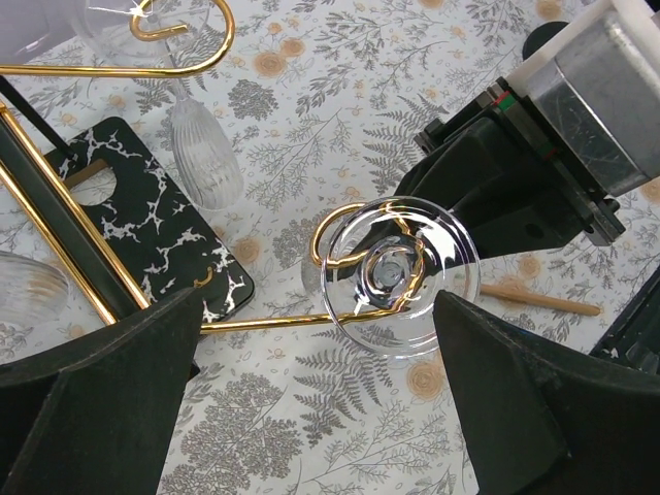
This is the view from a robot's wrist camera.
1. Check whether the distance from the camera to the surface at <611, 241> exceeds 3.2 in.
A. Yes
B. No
A. Yes
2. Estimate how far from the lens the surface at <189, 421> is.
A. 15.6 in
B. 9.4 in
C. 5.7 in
A. 15.6 in
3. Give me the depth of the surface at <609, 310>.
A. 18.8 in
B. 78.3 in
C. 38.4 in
A. 18.8 in
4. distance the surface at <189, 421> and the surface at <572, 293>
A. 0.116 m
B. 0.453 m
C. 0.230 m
B. 0.453 m
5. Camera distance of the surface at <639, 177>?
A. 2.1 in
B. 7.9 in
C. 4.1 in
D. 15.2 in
C. 4.1 in
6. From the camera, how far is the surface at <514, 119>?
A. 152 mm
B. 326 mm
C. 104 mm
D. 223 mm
A. 152 mm
